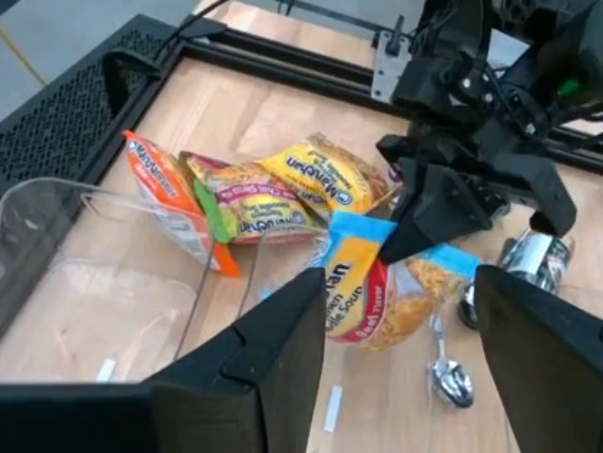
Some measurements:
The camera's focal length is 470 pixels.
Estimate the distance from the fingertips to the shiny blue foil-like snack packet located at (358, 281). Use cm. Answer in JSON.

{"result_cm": 22}

